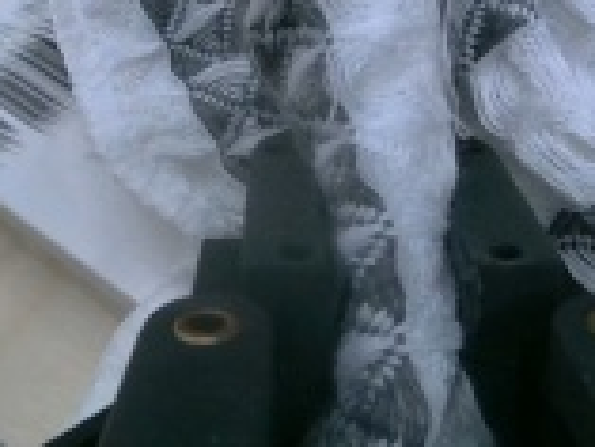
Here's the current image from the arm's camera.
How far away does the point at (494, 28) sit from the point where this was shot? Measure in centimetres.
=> 8.1 centimetres
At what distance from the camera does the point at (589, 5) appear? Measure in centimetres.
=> 7.8 centimetres
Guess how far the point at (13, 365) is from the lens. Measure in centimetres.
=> 12.5 centimetres
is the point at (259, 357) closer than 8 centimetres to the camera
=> yes
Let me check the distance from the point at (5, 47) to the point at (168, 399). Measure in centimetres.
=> 8.7 centimetres
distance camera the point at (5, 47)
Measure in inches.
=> 5.1 inches
